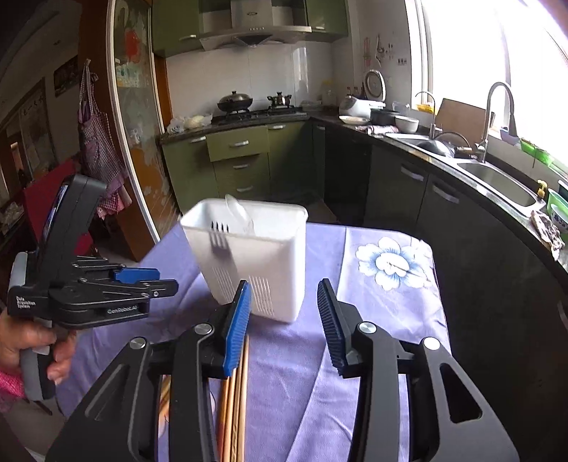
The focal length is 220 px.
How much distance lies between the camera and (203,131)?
155.4 cm

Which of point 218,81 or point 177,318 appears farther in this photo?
point 218,81

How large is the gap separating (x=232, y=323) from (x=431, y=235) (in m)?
0.850

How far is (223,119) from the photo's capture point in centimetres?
182.6

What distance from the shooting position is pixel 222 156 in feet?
5.298

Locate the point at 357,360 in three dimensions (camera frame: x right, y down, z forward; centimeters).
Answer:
(2.6, 4.5, 6.5)

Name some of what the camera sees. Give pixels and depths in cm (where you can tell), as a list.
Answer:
- dark fork (219, 238): 22.8 cm
- sink (499, 180)
- clear spoon (240, 212)
- white slotted basket (262, 255): 22.3 cm

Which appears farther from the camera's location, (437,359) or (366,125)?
(366,125)

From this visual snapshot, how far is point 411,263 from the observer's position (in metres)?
0.372

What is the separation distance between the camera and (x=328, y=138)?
146.9 cm

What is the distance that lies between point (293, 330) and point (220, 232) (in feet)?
0.564

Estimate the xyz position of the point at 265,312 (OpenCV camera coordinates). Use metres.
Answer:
(-0.026, 0.114, 0.297)

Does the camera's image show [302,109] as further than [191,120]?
Yes

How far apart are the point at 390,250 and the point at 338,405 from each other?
309mm

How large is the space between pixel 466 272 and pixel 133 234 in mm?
1881

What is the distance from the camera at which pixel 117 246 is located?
168.2 centimetres

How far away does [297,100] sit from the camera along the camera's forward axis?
2059 millimetres

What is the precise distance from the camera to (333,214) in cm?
184.2
